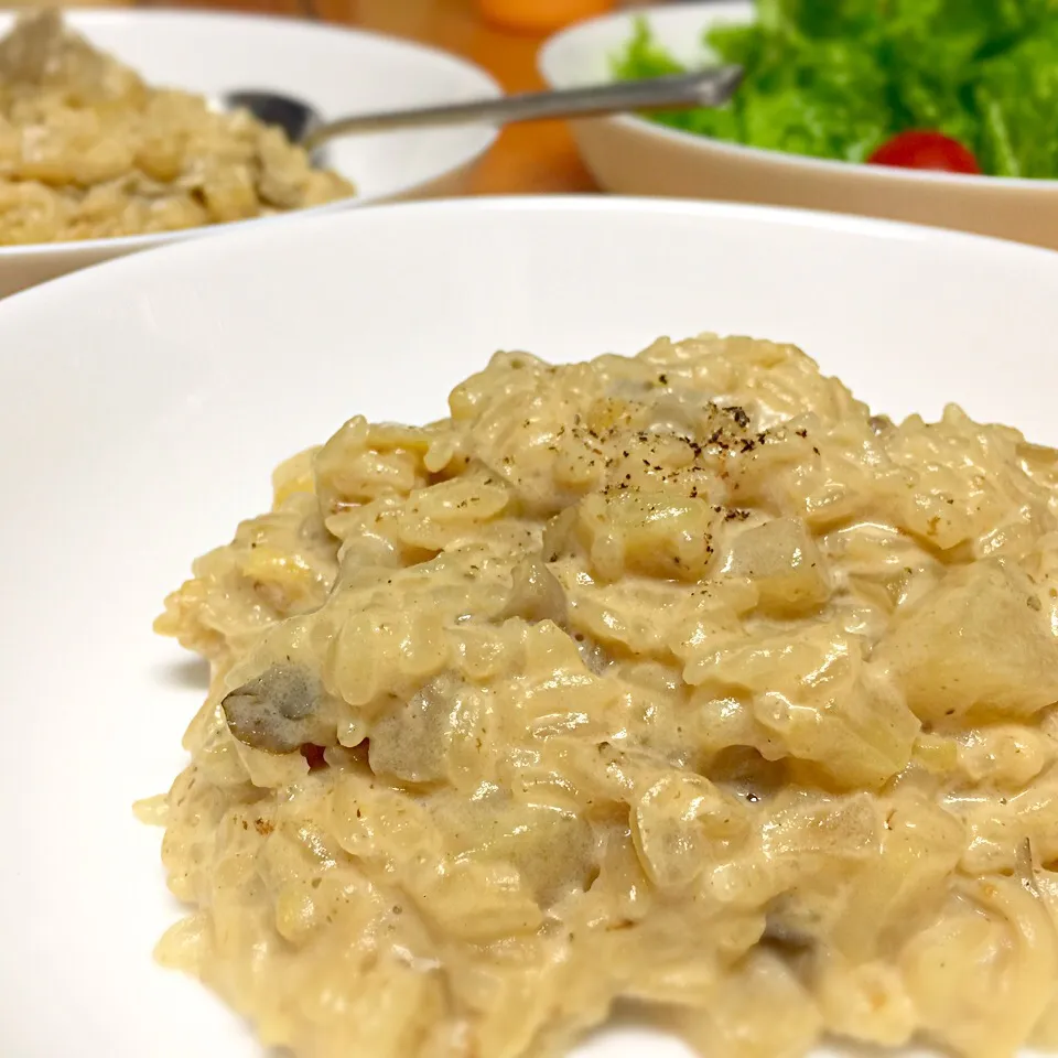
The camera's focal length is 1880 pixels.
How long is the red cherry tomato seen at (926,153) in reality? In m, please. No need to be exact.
0.03 m

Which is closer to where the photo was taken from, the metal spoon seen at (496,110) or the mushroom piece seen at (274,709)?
The mushroom piece

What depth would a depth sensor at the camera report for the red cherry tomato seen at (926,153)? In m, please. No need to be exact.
0.54 m

